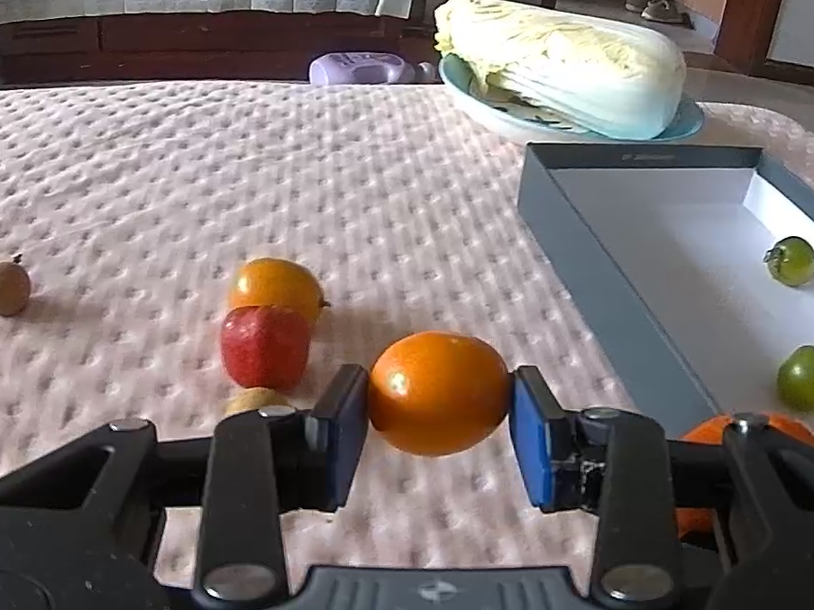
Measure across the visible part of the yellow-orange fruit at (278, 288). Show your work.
Actual span ≈ 3.7 cm
Edge pixels: (235, 279), (324, 299)
Span in pixels = √((324 - 235)² + (299 - 279)²) = 91 px
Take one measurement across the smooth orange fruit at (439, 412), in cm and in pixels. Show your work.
Actual span ≈ 2.8 cm
Edge pixels: (438, 457), (441, 332)
Span in pixels = √((441 - 438)² + (457 - 332)²) = 125 px
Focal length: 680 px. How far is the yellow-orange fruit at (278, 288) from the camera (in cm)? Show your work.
Depth = focal length · actual span / span in pixels = 680 · 3.7 / 91 = 27.6 cm
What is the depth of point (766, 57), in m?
2.496
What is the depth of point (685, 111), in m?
0.492
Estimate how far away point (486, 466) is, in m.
0.229
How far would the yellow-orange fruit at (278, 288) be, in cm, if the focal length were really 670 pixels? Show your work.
Depth = focal length · actual span / span in pixels = 670 · 3.7 / 91 = 27.2 cm
